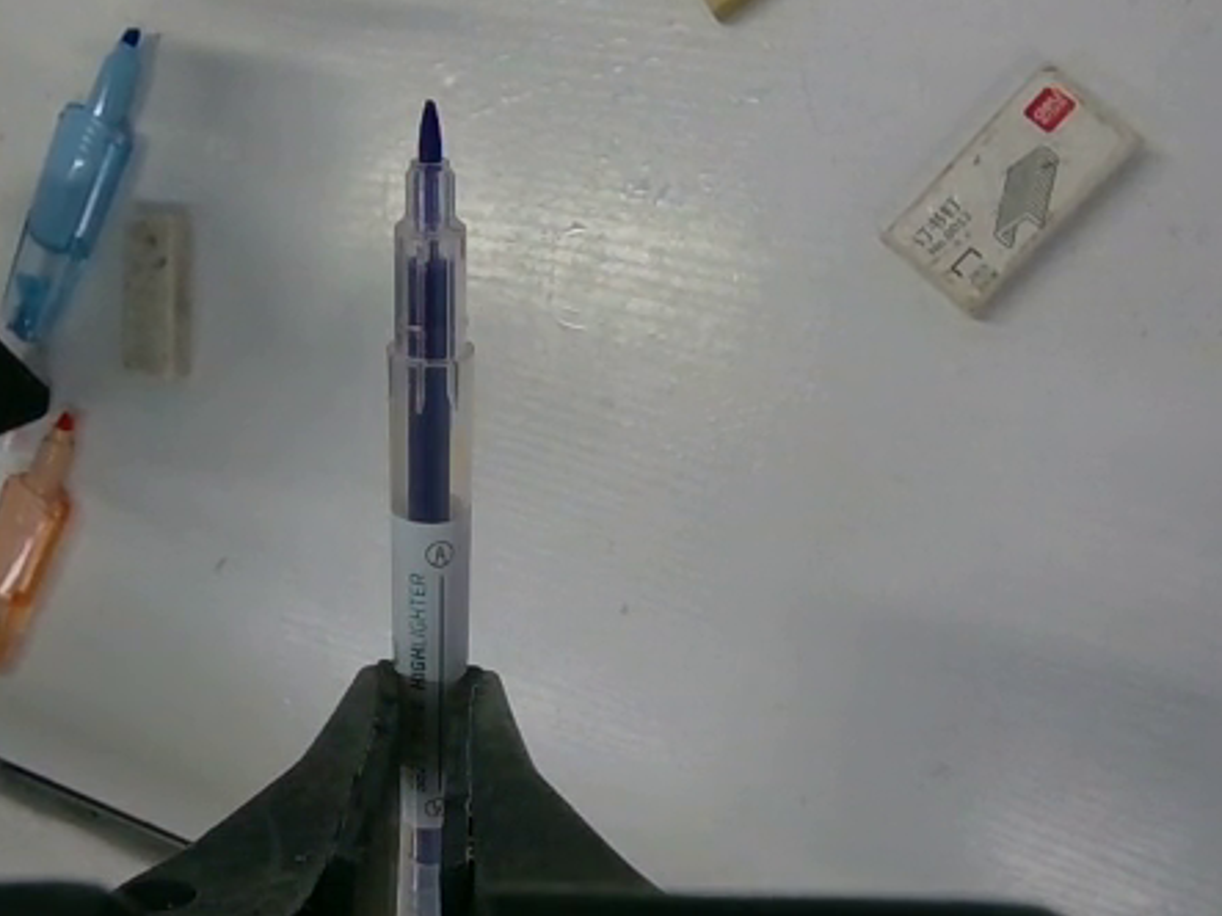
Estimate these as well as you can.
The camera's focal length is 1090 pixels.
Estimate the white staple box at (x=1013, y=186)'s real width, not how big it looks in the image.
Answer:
It's about 3.0 cm across.
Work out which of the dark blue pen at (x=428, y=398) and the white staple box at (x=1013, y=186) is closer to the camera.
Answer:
The dark blue pen is closer to the camera.
